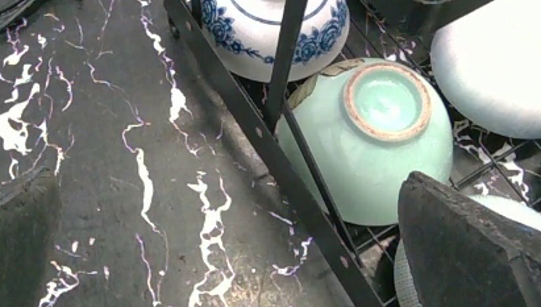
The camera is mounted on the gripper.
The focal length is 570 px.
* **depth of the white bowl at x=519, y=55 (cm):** 36.9
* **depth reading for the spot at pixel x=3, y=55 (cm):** 43.6
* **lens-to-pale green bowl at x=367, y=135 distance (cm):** 33.7
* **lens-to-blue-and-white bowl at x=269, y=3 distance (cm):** 38.1
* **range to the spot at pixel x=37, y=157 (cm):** 40.7
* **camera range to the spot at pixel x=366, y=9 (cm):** 47.6
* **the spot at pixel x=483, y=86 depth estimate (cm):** 38.7
